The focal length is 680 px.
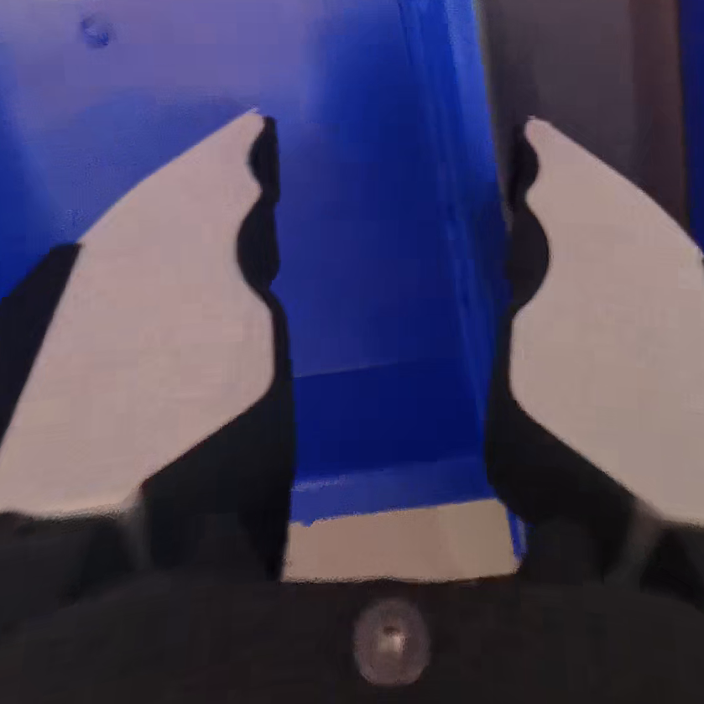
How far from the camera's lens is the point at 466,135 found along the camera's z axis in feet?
0.354

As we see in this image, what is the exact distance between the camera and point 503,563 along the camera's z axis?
29.9cm

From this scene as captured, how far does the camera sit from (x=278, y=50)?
0.190 m

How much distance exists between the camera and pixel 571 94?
0.189m

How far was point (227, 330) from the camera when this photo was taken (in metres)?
0.082

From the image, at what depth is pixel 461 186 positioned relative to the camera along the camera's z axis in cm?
11.9

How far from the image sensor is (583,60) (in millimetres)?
183
